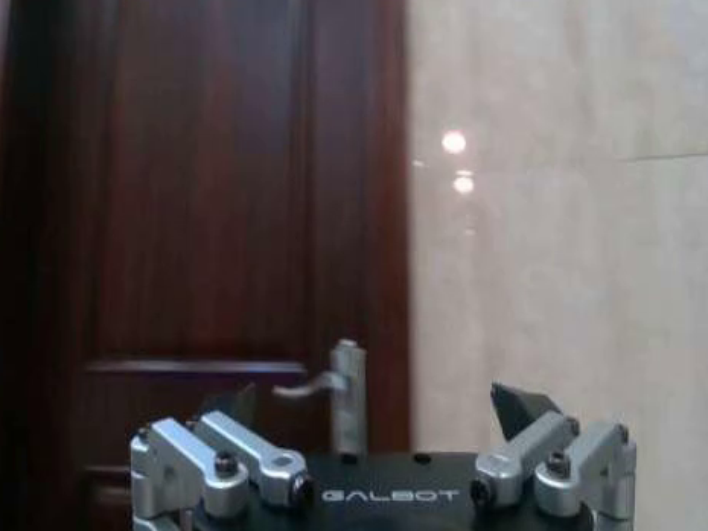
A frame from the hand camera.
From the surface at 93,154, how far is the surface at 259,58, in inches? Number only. 14.5
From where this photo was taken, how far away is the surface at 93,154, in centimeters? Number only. 96.8
